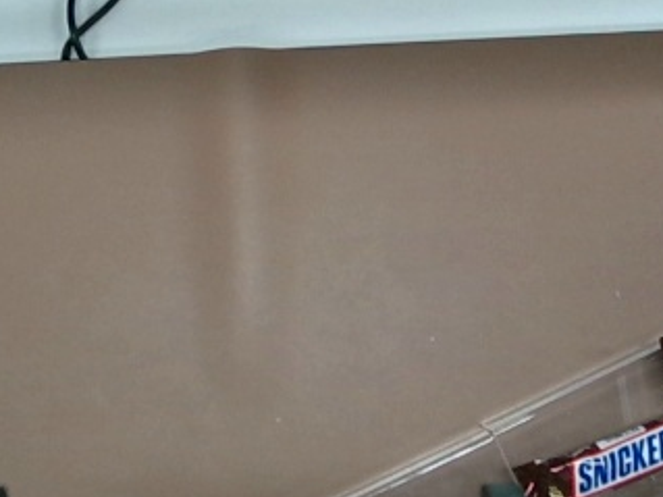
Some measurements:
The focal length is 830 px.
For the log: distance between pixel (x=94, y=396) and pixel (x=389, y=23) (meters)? Best guess: 0.372 meters.
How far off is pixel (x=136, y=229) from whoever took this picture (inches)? 24.1 inches from the camera.
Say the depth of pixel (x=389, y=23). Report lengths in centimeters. Its depth is about 67.4 centimeters.
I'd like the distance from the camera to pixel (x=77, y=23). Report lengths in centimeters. Approximately 65.0 centimeters.
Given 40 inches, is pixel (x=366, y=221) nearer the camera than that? yes
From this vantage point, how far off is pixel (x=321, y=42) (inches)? I'd estimate 26.5 inches.
